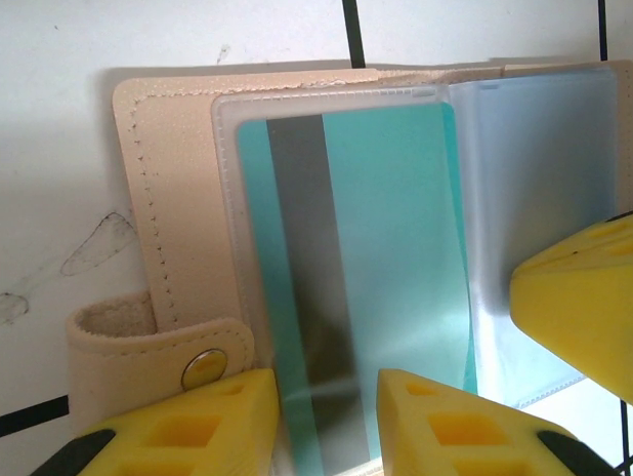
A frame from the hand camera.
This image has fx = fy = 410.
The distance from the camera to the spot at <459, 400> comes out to 0.073m.
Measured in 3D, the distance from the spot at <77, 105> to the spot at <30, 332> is 0.044m.
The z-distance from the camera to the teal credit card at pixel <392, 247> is 0.099m.
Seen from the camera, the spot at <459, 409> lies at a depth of 0.070m.
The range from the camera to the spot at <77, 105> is 0.076m.
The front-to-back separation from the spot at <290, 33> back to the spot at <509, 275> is 0.022m.
